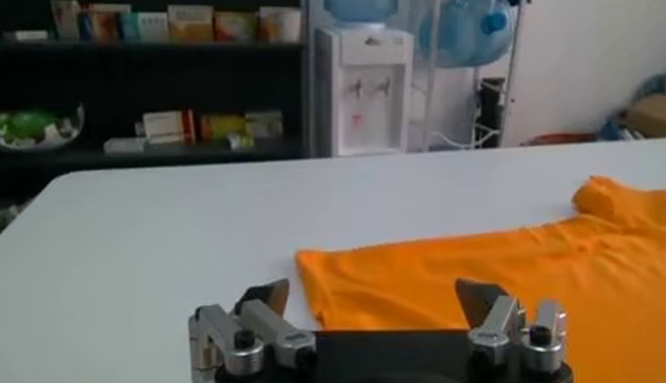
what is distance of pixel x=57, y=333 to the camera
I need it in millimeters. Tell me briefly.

Pixel x=57, y=333 is at a depth of 338 mm.

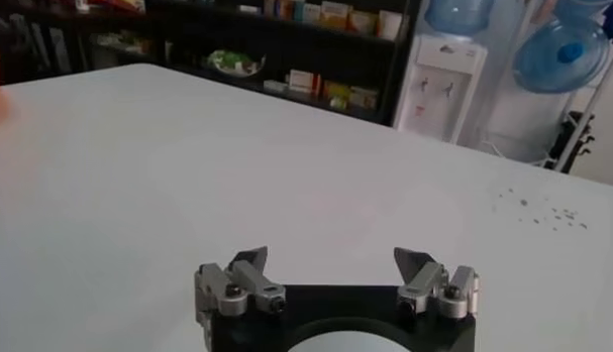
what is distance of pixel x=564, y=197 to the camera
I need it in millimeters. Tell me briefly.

Pixel x=564, y=197 is at a depth of 462 mm.

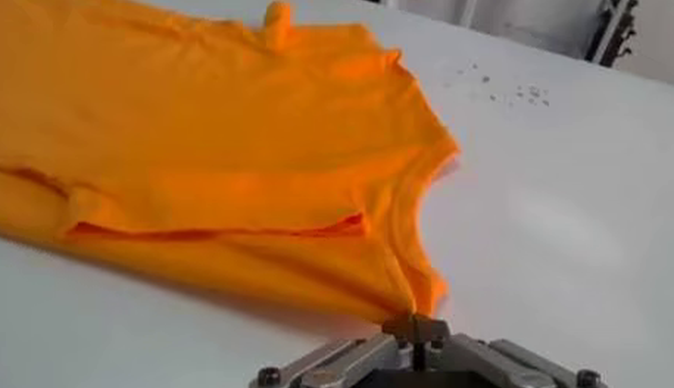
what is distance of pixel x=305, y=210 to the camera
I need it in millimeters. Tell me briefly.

Pixel x=305, y=210 is at a depth of 298 mm.

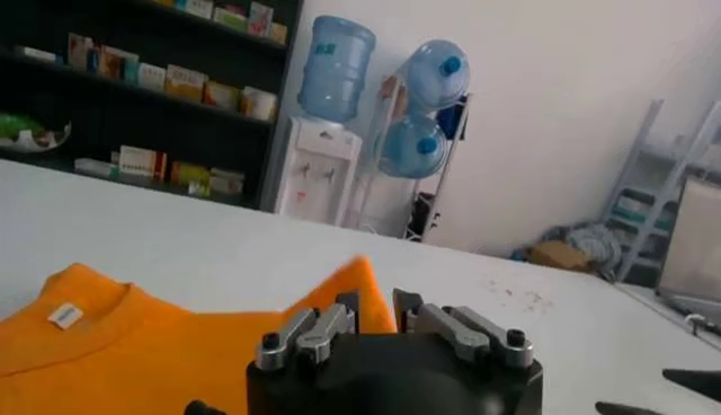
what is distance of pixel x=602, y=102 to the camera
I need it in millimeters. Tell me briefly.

Pixel x=602, y=102 is at a depth of 2153 mm.

